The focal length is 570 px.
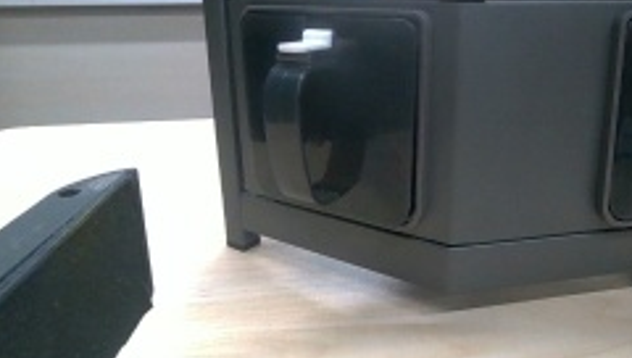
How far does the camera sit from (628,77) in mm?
187

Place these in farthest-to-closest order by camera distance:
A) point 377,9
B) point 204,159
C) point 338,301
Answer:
point 204,159 → point 338,301 → point 377,9

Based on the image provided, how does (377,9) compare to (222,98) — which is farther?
(222,98)

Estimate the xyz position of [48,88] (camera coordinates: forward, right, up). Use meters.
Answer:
(1.527, -0.691, 0.238)

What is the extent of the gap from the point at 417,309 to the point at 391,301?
11 millimetres

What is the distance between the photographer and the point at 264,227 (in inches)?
10.11

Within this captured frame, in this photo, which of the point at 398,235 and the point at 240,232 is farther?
the point at 240,232

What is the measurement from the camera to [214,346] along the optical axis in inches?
8.08

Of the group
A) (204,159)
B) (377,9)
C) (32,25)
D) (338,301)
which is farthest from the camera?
(32,25)

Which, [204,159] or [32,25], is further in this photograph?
[32,25]

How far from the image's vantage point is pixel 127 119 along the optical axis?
1587mm

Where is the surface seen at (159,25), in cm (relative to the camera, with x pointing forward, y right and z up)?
(150.9, -40.6, 40.5)

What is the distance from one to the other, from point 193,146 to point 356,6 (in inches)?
10.52

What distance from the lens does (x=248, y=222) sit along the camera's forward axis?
26.2 centimetres

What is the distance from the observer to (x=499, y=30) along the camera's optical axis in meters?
0.178

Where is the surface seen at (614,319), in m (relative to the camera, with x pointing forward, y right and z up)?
(0.213, 0.115, -0.054)

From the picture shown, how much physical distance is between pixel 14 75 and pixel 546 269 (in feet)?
5.164

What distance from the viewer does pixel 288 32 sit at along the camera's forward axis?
20.9 centimetres

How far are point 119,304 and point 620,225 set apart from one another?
0.187 meters

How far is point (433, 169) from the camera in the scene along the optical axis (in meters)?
0.198

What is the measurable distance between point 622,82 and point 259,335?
0.156 m

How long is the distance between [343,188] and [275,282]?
5.8 cm

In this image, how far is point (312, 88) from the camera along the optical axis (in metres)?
0.185
